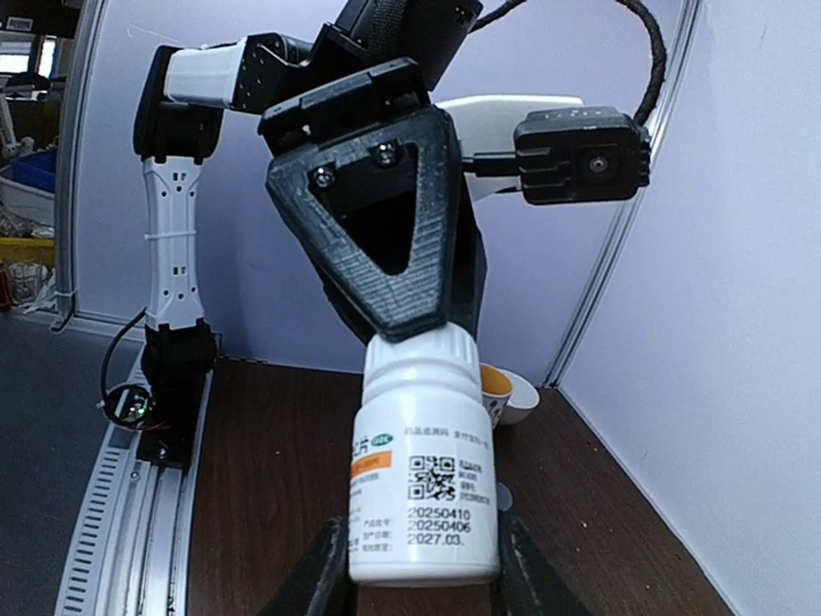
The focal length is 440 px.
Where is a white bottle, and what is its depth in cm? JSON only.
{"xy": [423, 475], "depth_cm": 8.1}
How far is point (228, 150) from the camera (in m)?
0.588
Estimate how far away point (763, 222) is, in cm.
54.1
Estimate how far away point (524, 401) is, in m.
0.716
